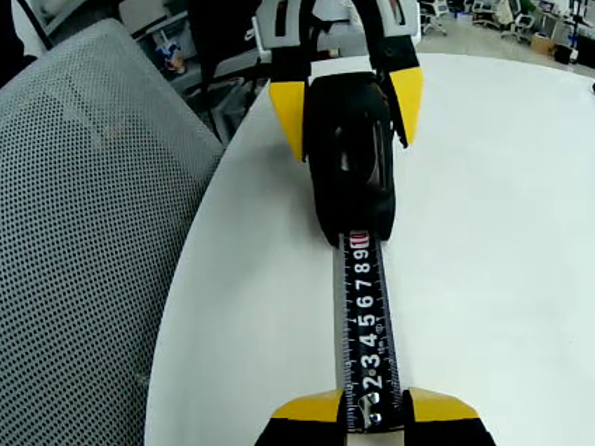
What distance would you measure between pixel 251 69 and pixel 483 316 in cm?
100.0

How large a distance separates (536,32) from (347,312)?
523.0 centimetres

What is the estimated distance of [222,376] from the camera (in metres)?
0.137

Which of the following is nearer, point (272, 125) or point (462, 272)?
point (462, 272)

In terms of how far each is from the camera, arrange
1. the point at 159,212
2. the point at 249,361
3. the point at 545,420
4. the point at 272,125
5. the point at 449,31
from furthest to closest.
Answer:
1. the point at 449,31
2. the point at 272,125
3. the point at 159,212
4. the point at 249,361
5. the point at 545,420

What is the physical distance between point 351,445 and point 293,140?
0.519 feet

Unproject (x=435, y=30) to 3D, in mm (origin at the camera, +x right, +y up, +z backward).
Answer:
(1793, 2912, -3362)

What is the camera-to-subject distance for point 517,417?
83 millimetres

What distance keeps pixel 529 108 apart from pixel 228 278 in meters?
0.366

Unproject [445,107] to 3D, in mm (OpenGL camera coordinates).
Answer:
(152, 130, -276)

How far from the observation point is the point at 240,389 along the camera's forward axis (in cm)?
13.0

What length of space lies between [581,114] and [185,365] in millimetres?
499

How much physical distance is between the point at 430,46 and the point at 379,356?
371.0cm

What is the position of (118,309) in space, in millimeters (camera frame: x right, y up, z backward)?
(-132, -55, -179)

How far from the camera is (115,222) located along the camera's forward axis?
196 mm

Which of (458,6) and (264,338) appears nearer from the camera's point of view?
(264,338)

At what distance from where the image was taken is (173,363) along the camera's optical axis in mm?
149

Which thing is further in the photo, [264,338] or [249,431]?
[264,338]

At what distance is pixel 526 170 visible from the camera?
7.32 inches

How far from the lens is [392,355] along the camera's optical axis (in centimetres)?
11.6

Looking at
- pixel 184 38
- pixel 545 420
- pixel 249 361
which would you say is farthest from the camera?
pixel 184 38

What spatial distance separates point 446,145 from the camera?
0.743ft

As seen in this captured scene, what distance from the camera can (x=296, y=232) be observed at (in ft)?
0.634
